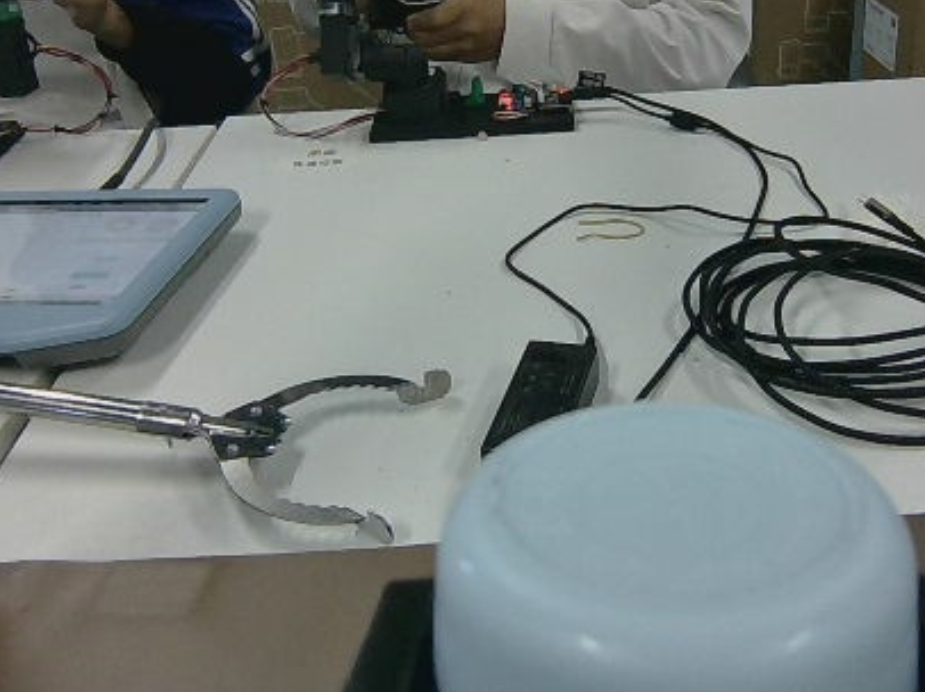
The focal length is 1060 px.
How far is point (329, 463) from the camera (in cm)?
62.0
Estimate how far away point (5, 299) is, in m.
0.73
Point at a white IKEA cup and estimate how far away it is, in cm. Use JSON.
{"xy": [677, 588], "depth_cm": 11.2}
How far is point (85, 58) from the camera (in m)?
1.30
